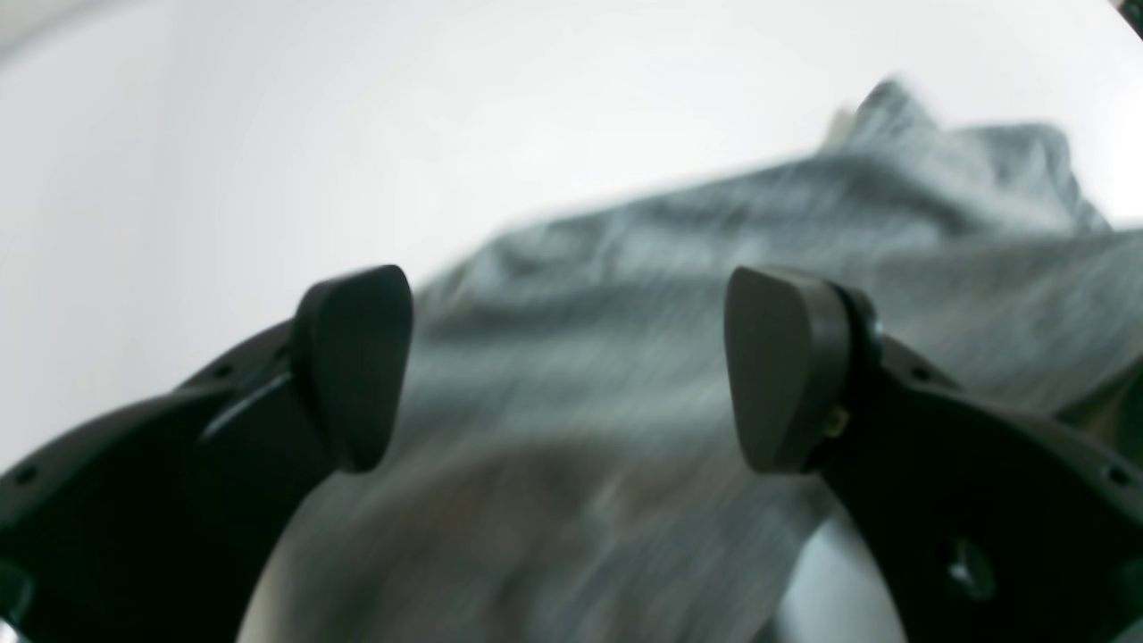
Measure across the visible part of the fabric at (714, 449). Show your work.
Actual span ≈ 17.6 cm
Edge pixels: (617, 205), (777, 605)
Apparent span = sqrt((777 - 617)^2 + (605 - 205)^2) = 431 px
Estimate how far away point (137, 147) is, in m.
0.232
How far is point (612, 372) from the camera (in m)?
0.205
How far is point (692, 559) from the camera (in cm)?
17.6
